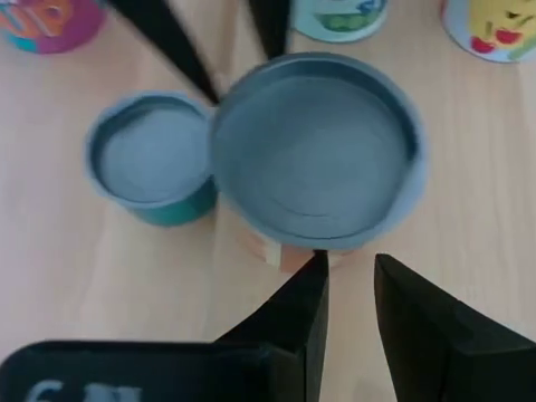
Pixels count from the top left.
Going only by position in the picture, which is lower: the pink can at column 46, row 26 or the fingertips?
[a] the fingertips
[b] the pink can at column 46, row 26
[a] the fingertips

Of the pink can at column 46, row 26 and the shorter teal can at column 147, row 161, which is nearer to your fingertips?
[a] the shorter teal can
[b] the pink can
[a] the shorter teal can

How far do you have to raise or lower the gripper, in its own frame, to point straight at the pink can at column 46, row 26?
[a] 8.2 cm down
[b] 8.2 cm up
[b] 8.2 cm up

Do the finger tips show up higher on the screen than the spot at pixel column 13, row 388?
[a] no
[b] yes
[b] yes

